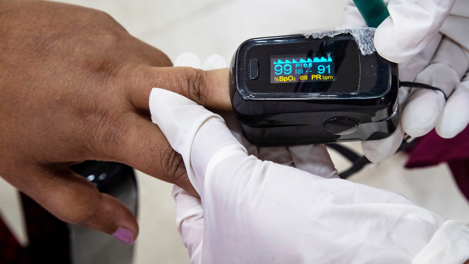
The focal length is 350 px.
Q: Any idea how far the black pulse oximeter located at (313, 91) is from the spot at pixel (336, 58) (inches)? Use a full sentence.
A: The segment joining the black pulse oximeter located at (313, 91) and the spot at pixel (336, 58) has a length of 0.6 in.
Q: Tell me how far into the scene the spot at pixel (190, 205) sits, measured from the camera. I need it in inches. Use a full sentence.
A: From where the picture was taken, the spot at pixel (190, 205) is about 6.0 in away.
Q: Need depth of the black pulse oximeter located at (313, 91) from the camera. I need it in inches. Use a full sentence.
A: Seen from the camera, the black pulse oximeter located at (313, 91) lies at a depth of 4.7 in.
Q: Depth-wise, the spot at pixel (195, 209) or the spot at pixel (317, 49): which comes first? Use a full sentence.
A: Checking the spot at pixel (195, 209) against the spot at pixel (317, 49), the one with less depth is the spot at pixel (317, 49).
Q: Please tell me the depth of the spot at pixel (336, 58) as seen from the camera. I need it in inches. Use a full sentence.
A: The camera is separated from the spot at pixel (336, 58) by 4.8 in.
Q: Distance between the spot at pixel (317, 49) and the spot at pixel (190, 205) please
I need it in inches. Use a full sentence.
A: The distance from the spot at pixel (317, 49) to the spot at pixel (190, 205) is 3.3 in.
